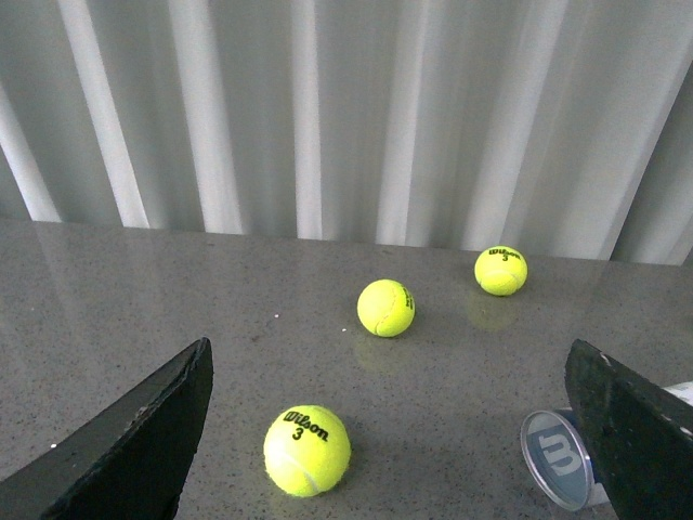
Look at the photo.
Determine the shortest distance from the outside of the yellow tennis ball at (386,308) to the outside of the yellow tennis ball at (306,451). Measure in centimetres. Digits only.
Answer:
15.7
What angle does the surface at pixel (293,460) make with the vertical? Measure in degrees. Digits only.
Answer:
38
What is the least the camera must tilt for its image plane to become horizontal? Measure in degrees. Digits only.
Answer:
60
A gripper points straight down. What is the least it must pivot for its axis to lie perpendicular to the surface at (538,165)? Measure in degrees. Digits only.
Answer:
89
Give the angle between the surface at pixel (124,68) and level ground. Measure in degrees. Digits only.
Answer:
86
